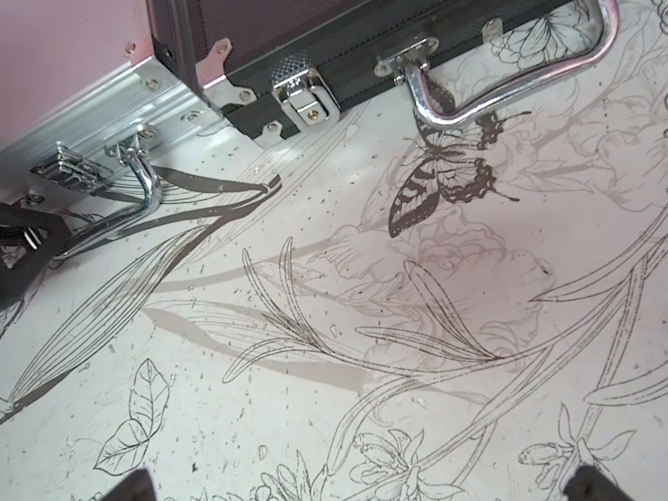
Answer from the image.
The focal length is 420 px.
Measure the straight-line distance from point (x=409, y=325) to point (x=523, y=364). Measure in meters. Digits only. 0.055
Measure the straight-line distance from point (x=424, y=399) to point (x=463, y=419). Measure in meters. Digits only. 0.019
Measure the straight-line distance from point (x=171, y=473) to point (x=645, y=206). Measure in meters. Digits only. 0.275
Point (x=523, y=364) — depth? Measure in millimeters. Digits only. 187
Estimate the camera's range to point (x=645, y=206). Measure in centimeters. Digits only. 18.5
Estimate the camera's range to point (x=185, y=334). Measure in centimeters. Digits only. 26.0
